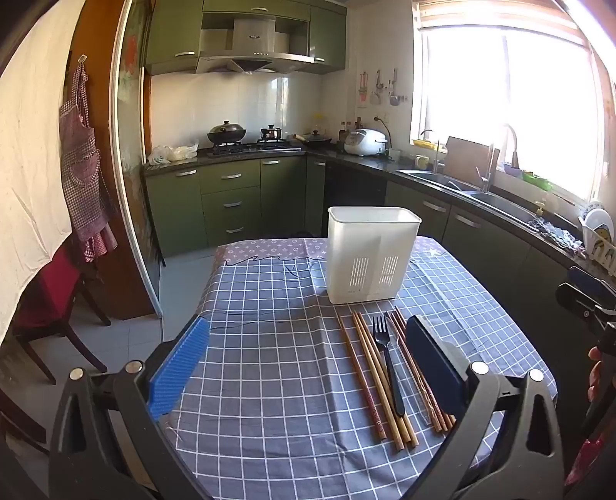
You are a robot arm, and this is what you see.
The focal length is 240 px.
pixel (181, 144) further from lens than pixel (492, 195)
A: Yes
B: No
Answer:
A
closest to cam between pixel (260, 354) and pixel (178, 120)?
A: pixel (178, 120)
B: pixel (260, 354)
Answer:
B
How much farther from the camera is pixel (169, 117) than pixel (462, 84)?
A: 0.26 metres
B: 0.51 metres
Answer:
B
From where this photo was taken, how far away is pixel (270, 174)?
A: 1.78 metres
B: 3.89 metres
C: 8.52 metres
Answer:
A
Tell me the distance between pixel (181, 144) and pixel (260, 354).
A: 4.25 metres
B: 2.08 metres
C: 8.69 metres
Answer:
B
